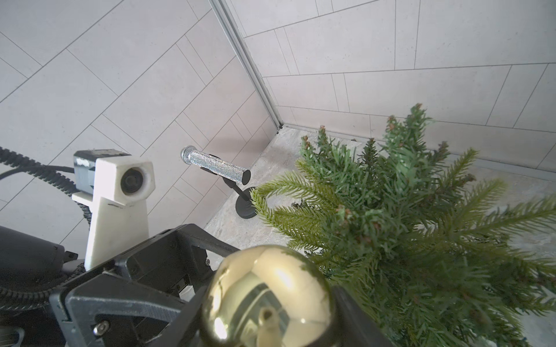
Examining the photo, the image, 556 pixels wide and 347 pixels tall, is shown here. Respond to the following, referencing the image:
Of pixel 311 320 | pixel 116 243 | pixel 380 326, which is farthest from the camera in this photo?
pixel 116 243

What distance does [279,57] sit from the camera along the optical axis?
1.959ft

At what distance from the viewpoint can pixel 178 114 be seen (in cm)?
62.0

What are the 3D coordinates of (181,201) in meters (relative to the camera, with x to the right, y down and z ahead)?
(-0.327, 0.066, 0.713)

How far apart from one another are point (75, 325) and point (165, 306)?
0.071m

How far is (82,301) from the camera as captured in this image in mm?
117

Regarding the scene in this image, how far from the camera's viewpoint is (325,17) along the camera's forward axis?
0.431 metres

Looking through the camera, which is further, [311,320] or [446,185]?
[446,185]

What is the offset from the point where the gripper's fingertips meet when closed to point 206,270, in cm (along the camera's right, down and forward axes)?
(-6.7, 3.5, 10.6)

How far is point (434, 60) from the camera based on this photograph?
367 millimetres

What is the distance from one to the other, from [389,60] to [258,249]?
19.72 inches

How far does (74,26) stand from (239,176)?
48.0 centimetres

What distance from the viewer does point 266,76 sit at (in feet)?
2.308

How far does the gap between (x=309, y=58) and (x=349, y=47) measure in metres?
0.117

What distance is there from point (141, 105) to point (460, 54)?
73.0cm

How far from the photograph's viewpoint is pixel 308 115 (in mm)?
722

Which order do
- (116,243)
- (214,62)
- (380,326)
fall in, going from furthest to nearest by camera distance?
(214,62)
(116,243)
(380,326)

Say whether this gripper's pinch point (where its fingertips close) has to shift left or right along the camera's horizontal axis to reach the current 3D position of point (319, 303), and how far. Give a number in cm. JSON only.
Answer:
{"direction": "right", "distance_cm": 1.8}

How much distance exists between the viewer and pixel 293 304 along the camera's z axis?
7.1 cm

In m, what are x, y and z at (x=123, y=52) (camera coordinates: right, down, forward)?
(-0.374, -0.309, 0.496)

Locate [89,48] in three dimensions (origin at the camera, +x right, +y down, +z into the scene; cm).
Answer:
(-42.6, -29.5, 45.7)

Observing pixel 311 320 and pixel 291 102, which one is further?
pixel 291 102

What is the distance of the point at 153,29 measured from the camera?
51.8cm

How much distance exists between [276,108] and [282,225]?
0.713 meters

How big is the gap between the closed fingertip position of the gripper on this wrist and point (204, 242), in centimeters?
11.1

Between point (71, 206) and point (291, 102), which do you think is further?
point (291, 102)

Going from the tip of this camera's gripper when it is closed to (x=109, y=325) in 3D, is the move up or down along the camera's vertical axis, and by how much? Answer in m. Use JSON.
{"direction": "down", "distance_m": 0.035}
